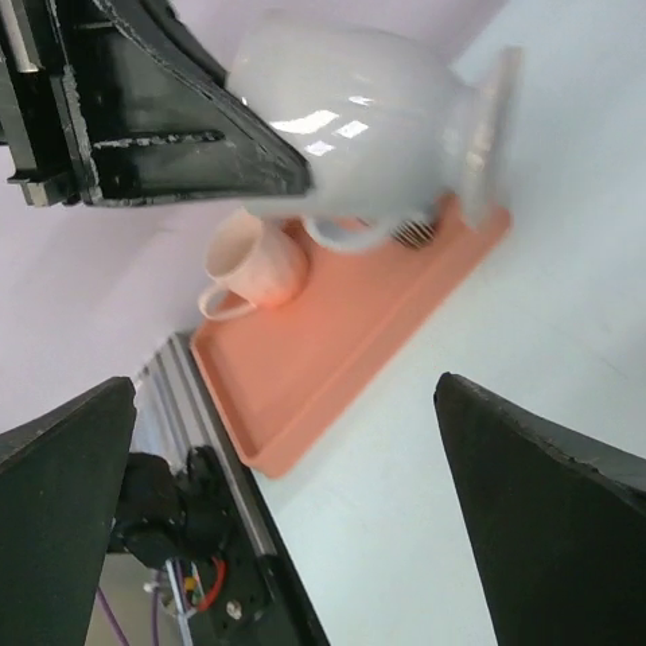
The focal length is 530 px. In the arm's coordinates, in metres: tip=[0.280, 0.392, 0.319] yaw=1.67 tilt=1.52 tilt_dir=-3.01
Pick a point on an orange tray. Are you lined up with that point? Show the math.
Orange tray: at (284, 369)
Going straight down, the gripper lands at: (583, 558)
Offset right in the image ≈ -0.232 m
Offset up in the image ≈ 0.221 m
Image right, in the arm's axes = (cos(yaw), sin(yaw)) = (cos(1.67), sin(1.67)) = (-0.099, 0.995)
Image up, in the arm's axes = (-sin(yaw), cos(yaw)) = (-0.995, -0.099)
Move = offset right * image right + offset up * image up = -0.232 * (-0.099, 0.995) + 0.221 * (-0.995, -0.099) = (-0.197, -0.253) m
New position = tip + move = (0.280, 0.392) + (-0.197, -0.253) = (0.083, 0.139) m
Length of the move = sqrt((-0.197)^2 + (-0.253)^2) = 0.321 m
Lined up (within 0.02 m)? 0.321 >= 0.02, so no
